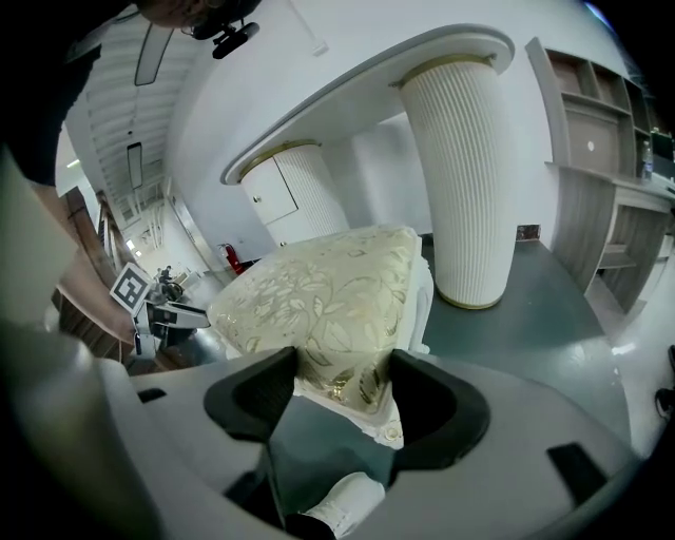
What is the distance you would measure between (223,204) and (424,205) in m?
1.873

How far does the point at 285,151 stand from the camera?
0.496 meters

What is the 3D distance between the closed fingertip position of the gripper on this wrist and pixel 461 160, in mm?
455

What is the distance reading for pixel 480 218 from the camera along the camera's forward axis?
0.330 meters

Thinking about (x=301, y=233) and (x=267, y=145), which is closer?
(x=267, y=145)

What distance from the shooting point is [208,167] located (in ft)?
3.920

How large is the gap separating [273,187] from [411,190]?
2.228ft

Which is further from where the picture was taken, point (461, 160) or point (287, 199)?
point (287, 199)

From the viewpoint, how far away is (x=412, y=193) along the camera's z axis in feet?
2.507

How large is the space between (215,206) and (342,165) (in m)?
1.614

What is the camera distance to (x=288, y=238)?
2.256ft

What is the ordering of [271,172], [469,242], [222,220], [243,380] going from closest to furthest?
[243,380] < [469,242] < [271,172] < [222,220]

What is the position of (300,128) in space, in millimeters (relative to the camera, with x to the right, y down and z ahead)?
(-120, -432, 392)

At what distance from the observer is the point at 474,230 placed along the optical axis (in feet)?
1.168

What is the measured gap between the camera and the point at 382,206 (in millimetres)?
877

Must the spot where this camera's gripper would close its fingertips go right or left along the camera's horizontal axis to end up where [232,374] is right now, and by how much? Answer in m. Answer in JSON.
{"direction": "left", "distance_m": 0.044}

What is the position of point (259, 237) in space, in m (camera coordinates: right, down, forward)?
(-0.803, -0.308, 1.513)

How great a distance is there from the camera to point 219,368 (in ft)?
0.207

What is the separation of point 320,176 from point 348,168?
11.96 inches

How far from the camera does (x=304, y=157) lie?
1.764 feet

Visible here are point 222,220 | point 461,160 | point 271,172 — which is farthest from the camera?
point 222,220

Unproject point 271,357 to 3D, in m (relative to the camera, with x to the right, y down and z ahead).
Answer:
(-0.041, 0.054, 0.086)

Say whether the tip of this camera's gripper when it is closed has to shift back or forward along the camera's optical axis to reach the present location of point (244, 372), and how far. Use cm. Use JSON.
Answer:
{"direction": "back", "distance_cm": 4.3}

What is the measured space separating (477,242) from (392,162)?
0.590 m

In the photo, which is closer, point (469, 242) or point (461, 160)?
point (461, 160)

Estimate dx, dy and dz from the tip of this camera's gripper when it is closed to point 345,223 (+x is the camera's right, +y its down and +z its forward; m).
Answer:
(0.039, -0.272, 0.651)

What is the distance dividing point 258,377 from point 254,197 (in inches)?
28.15
